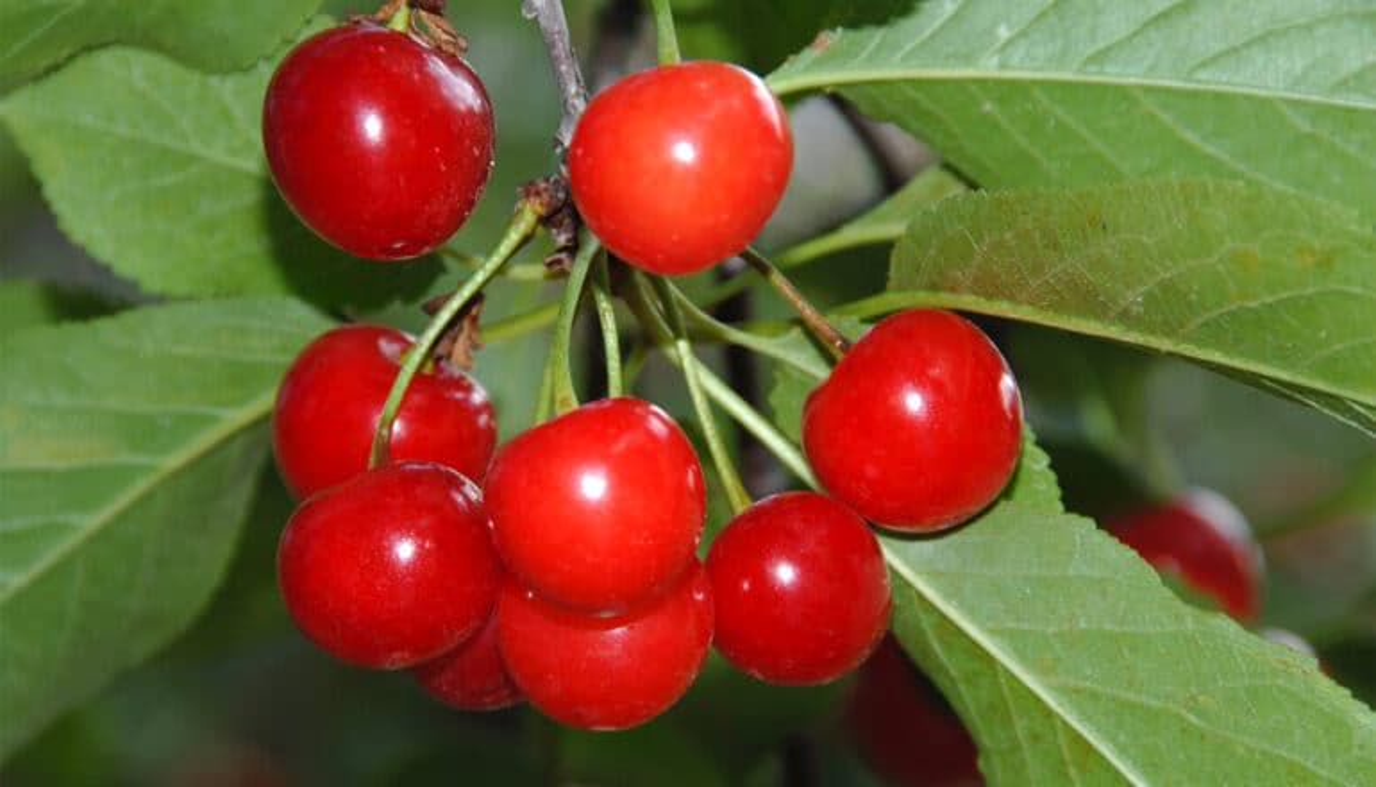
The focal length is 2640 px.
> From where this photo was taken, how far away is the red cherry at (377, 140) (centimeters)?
About 21.5 cm
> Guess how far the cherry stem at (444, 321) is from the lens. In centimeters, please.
About 23.1 cm
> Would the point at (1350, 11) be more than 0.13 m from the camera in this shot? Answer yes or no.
Yes
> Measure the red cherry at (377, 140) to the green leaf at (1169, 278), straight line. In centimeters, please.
About 6.7 cm
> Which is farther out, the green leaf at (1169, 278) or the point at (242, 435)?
The point at (242, 435)
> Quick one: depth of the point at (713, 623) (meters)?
About 0.230 m
